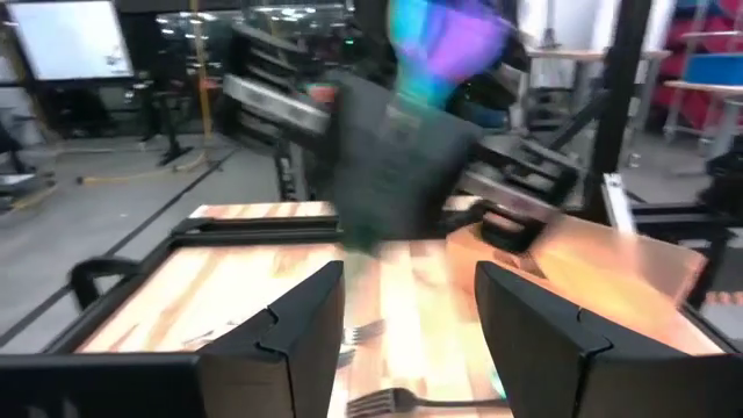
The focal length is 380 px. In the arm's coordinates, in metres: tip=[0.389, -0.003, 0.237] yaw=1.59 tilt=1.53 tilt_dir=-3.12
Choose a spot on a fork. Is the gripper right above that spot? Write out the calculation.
Fork: at (388, 401)
Where the gripper would land: below the picture
Error right in the picture ≈ -0.006 m
Error up in the picture ≈ 0.167 m
Picture right, in the arm's axes = (cos(yaw), sin(yaw)) = (cos(1.59), sin(1.59)) = (-0.019, 1.000)
Picture up, in the arm's axes = (-sin(yaw), cos(yaw)) = (-1.000, -0.019)
Move = error right × picture right + error up × picture up = -0.006 × (-0.019, 1.000) + 0.167 × (-1.000, -0.019) = (-0.167, -0.009) m
Goal = tip + move = (0.389, -0.003) + (-0.167, -0.009) = (0.222, -0.012) m
Length of the move = √((-0.167)² + (-0.009)²) = 0.167 m
Lined up (within 0.02 m)? 0.167 ≥ 0.02, so no
